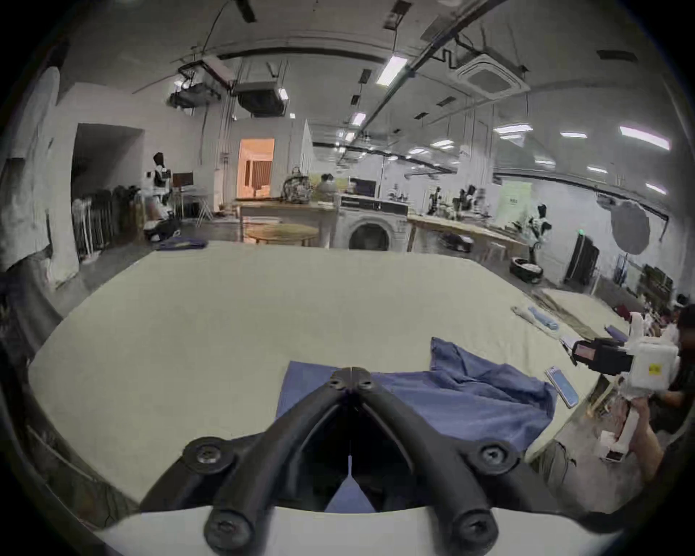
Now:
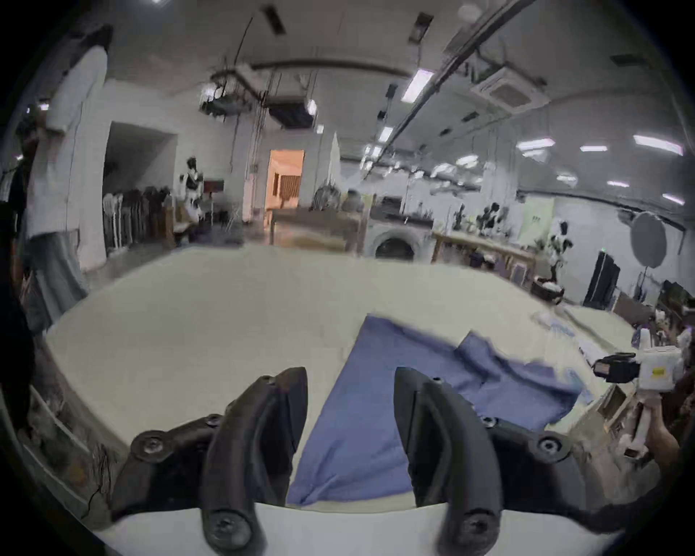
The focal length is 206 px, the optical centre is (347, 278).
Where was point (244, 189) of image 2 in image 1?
[214, 180]
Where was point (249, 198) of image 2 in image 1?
[220, 189]
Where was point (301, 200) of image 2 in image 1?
[272, 188]
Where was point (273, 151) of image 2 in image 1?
[243, 139]
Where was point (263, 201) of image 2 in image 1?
[234, 191]
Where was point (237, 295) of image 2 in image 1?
[200, 310]
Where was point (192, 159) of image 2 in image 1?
[160, 154]
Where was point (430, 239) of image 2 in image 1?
[406, 225]
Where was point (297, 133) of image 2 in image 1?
[268, 121]
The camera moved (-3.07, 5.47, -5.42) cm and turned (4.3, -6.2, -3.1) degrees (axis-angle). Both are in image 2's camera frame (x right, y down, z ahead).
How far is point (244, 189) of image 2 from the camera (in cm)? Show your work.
Same point in image 1: (214, 180)
Lens distortion: too large to triangulate
Depth ≈ 525.7 cm
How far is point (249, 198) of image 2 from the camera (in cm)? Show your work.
Same point in image 1: (220, 189)
Lens distortion: too large to triangulate
Depth ≈ 563.4 cm
